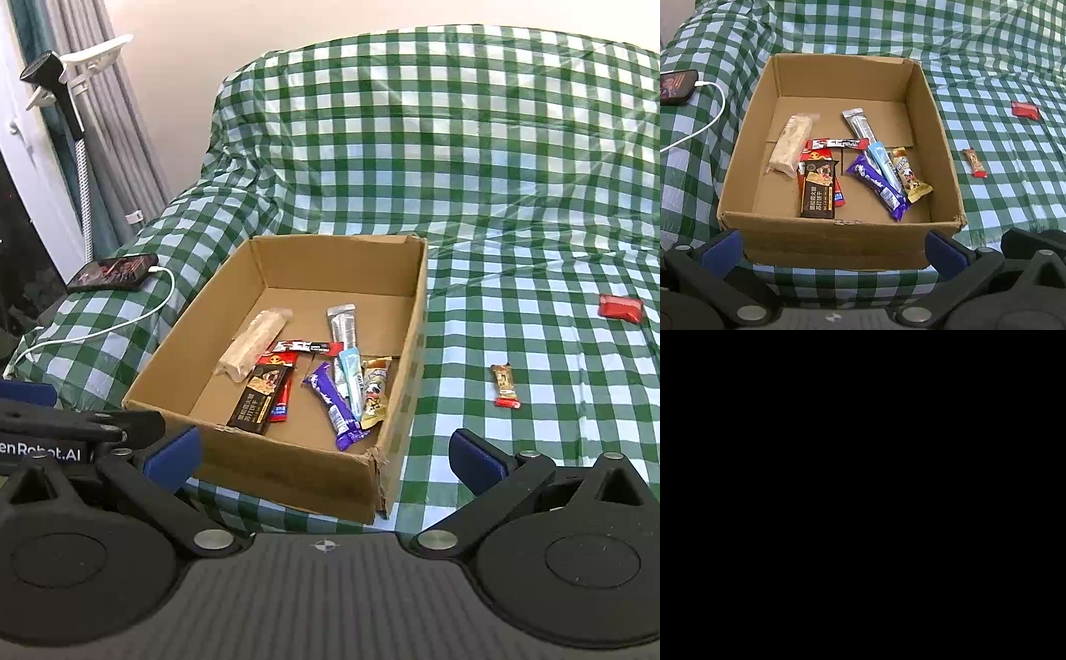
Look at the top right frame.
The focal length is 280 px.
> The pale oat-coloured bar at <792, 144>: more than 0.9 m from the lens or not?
Nope.
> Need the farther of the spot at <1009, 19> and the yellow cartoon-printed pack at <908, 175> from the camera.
The spot at <1009, 19>.
